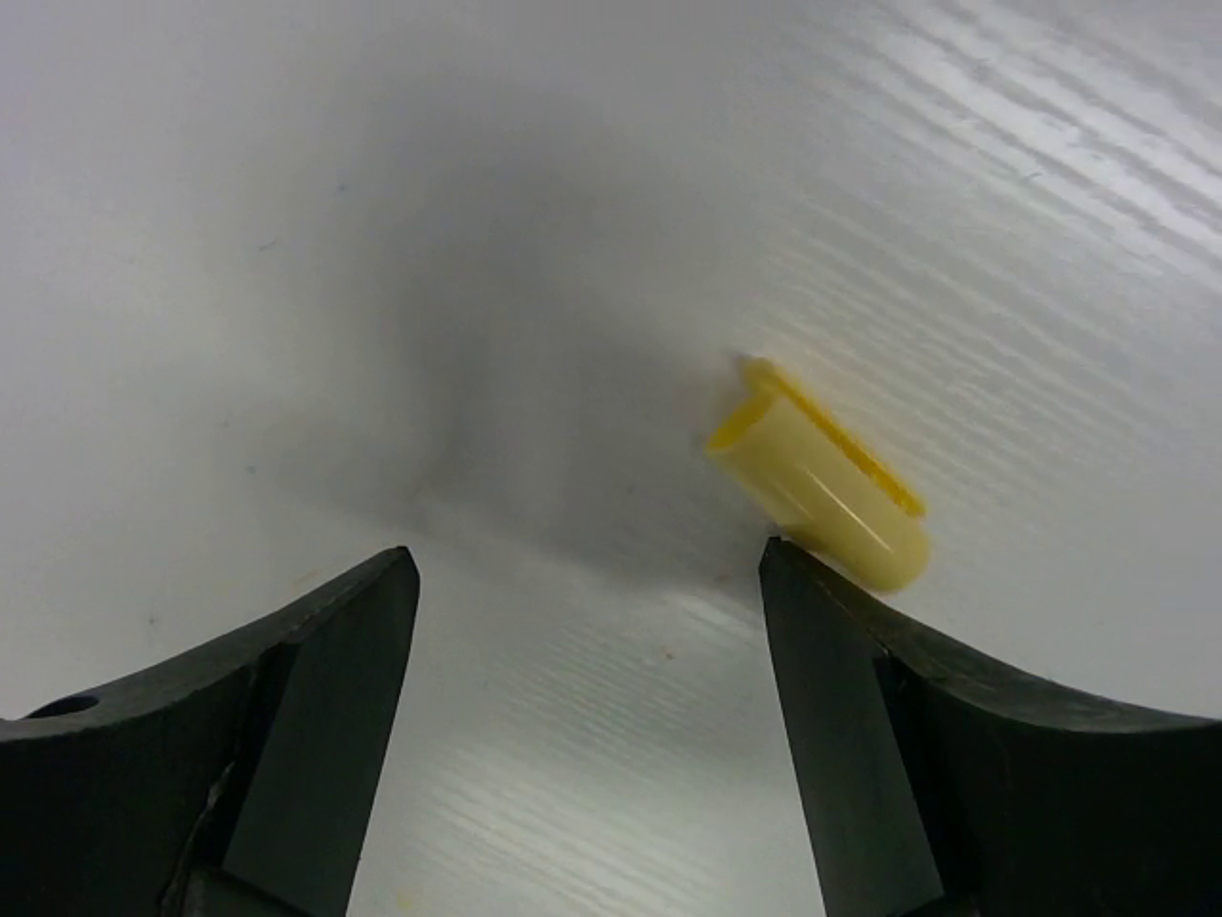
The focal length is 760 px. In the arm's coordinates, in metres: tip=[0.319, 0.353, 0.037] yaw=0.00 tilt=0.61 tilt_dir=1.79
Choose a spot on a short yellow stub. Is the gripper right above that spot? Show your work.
Short yellow stub: pixel (837, 501)
Spot straight below the gripper: (595, 546)
Error right in the picture: about 0.047 m
Error up in the picture: about 0.013 m
Picture right, in the arm's axes = (cos(yaw), sin(yaw)) = (cos(0.00), sin(0.00)) = (1.000, 0.000)
Picture up, in the arm's axes = (-sin(yaw), cos(yaw)) = (0.000, 1.000)
Move = error right * picture right + error up * picture up = 0.047 * (1.000, 0.000) + 0.013 * (0.000, 1.000) = (0.047, 0.013) m
New position = tip + move = (0.319, 0.353) + (0.047, 0.013) = (0.366, 0.366) m
Length of the move = sqrt(0.047^2 + 0.013^2) = 0.049 m
Lined up (within 0.02 m)? 0.049 >= 0.02, so no
